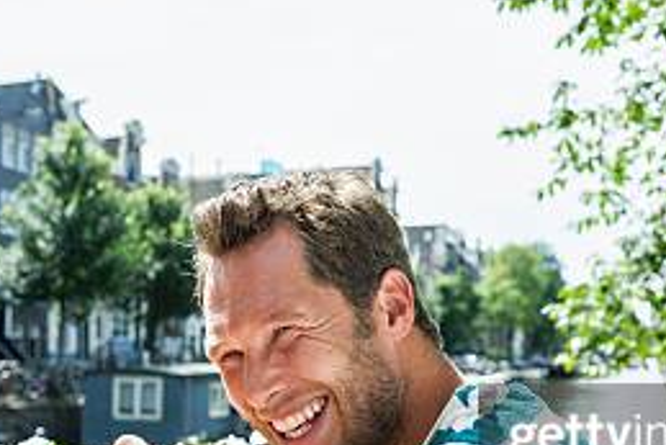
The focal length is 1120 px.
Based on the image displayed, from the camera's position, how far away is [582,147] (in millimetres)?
6667

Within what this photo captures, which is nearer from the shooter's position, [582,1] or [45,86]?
[582,1]

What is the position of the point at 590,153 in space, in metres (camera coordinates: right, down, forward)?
(1.52, -0.41, 6.67)

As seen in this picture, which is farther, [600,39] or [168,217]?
[168,217]

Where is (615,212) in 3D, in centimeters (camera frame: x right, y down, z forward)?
(163, -6, 646)

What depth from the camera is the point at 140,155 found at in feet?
154

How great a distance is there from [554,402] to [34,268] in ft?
93.3

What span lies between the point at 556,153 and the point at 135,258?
24.1 metres

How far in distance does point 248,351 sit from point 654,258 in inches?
194

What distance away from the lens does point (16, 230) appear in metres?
29.6

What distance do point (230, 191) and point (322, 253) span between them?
0.60ft

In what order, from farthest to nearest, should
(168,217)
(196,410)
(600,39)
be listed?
(168,217) > (196,410) > (600,39)

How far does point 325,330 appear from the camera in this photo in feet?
5.27

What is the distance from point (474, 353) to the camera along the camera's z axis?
221ft

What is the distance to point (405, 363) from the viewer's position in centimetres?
167

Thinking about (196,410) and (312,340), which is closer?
(312,340)

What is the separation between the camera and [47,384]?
87.5ft

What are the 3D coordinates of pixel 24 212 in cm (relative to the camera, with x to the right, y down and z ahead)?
(-803, -25, 2932)

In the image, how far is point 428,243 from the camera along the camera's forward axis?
77769 mm

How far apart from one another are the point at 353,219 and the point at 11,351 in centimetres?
3415

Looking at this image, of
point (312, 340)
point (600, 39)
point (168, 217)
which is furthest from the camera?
point (168, 217)

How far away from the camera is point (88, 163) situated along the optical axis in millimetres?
29389

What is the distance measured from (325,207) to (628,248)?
4924mm
